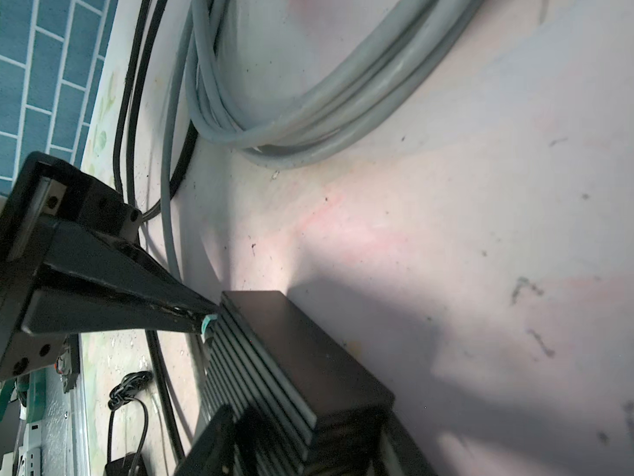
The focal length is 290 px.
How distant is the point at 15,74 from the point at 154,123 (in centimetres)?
42.8

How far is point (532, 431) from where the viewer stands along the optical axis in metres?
0.071

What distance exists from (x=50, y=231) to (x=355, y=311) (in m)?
0.126

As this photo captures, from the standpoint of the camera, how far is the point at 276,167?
0.135 metres

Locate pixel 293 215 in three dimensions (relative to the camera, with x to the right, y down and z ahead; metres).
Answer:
(-0.011, -0.009, 0.130)

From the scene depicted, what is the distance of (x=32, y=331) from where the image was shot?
4.15 inches

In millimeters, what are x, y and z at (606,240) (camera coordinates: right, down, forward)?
(62, 1, 67)

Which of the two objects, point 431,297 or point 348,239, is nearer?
point 431,297

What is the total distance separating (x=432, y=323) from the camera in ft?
0.289

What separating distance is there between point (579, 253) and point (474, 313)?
26 mm

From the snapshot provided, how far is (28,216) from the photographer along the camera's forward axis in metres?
0.114

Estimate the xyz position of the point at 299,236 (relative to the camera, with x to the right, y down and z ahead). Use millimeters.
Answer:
(-8, 0, 126)

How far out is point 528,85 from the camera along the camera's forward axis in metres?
0.079

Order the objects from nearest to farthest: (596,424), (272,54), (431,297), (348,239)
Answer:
(596,424), (431,297), (348,239), (272,54)

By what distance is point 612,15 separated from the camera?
70 millimetres

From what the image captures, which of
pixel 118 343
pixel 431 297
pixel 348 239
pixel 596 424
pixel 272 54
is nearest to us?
pixel 596 424

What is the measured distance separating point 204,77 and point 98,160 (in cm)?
38.1

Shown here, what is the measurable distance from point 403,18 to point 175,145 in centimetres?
20.0

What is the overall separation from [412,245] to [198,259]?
5.63 inches

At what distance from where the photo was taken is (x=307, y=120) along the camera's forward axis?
0.355 feet

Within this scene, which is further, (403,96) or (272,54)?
(272,54)

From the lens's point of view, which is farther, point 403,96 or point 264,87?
point 264,87

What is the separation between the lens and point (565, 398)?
68 millimetres
